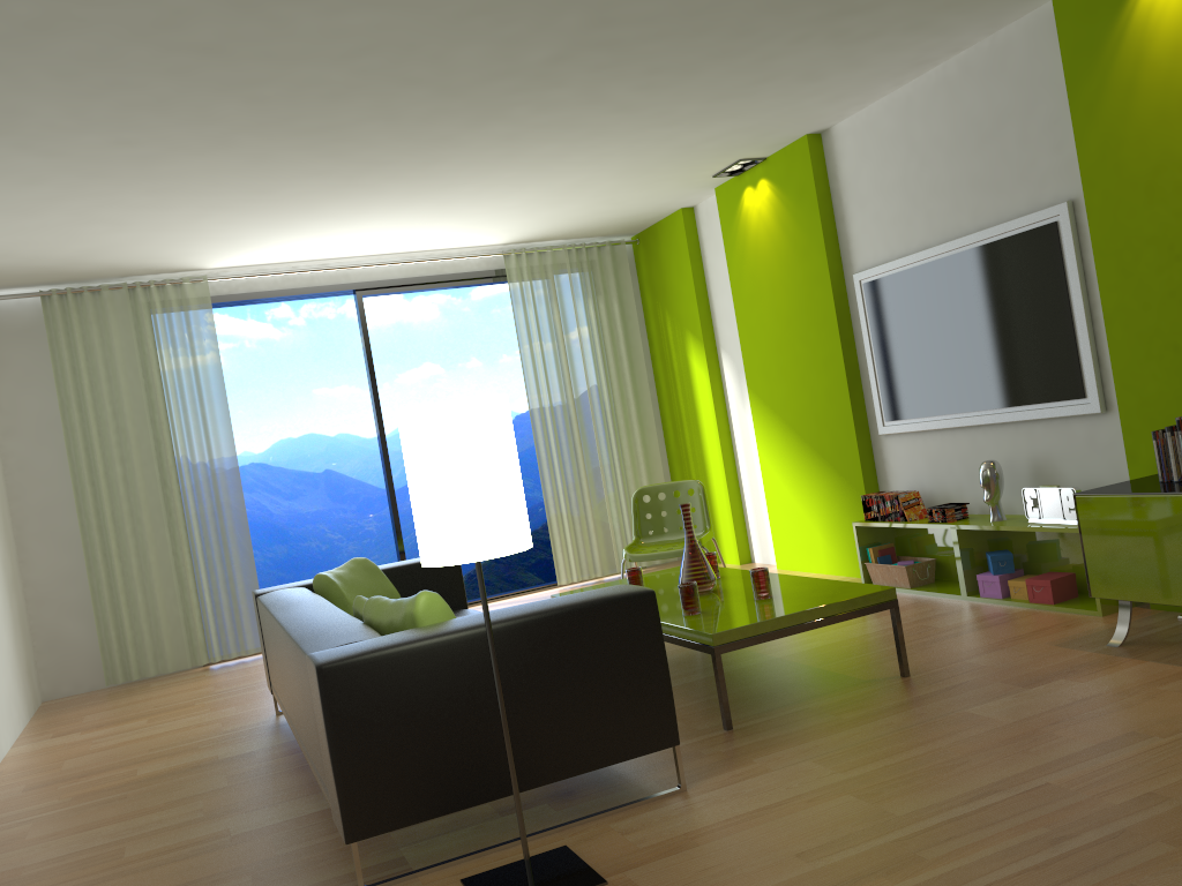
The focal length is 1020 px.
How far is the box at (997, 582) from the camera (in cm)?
496.3
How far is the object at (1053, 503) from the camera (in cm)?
460.9
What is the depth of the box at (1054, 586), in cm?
467.6
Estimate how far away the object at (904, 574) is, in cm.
565.0
